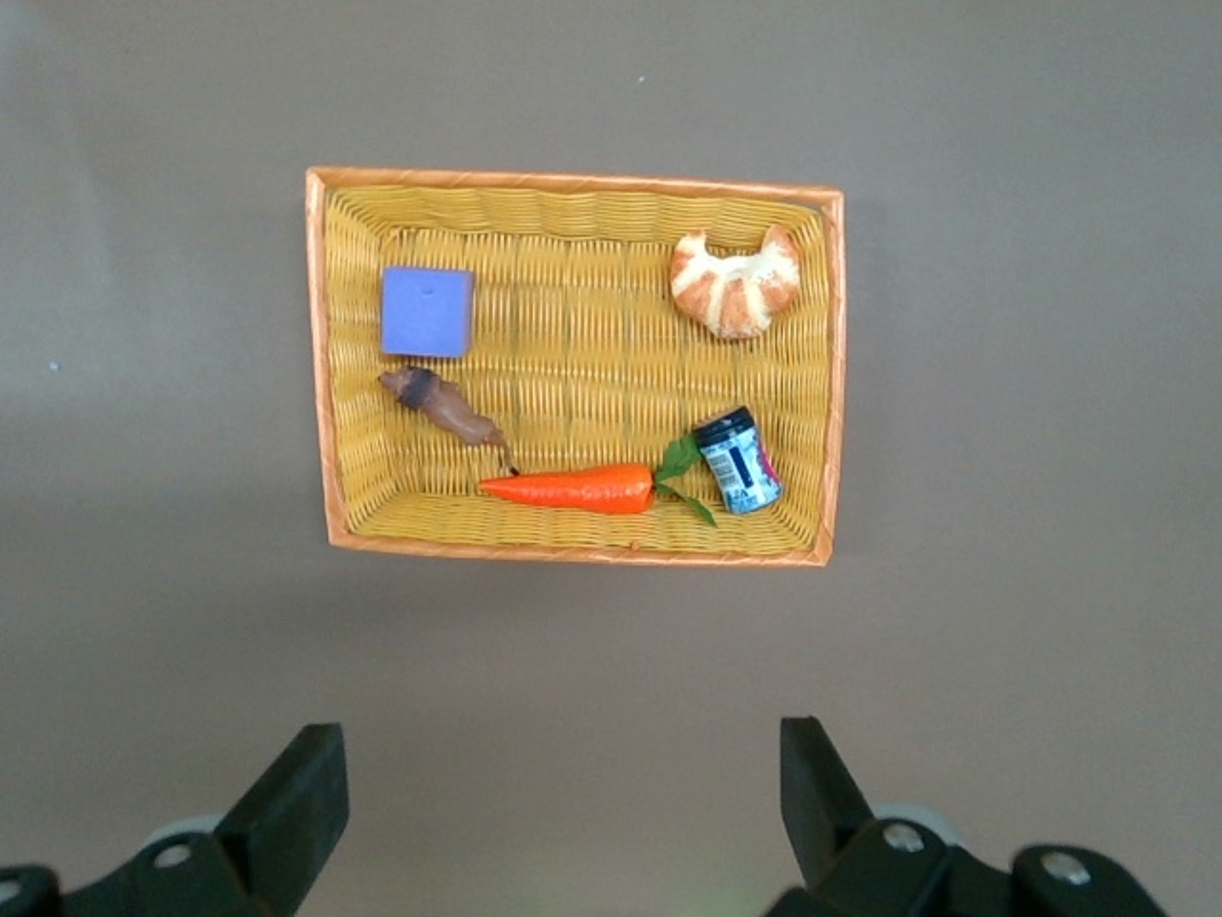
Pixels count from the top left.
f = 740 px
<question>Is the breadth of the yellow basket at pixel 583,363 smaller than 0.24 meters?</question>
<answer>No.</answer>
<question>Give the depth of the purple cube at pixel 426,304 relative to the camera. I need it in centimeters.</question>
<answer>That's 54.4 centimeters.</answer>
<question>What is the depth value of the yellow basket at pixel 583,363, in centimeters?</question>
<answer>I'd say 61.7 centimeters.</answer>
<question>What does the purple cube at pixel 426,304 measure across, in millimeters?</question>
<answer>roughly 64 millimeters</answer>
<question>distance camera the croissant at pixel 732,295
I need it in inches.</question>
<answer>The camera is 22.0 inches from the croissant at pixel 732,295.</answer>
